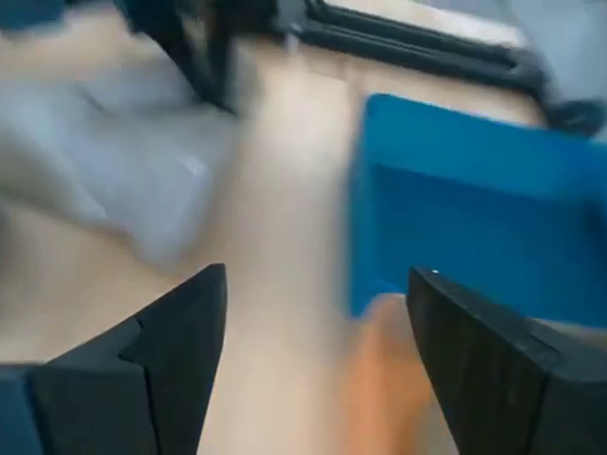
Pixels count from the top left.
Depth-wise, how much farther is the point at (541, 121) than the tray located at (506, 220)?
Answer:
111 mm
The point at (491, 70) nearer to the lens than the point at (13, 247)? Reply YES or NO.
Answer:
NO
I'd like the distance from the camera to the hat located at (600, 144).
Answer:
Can't see any hat
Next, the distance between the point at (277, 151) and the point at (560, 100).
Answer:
336 mm
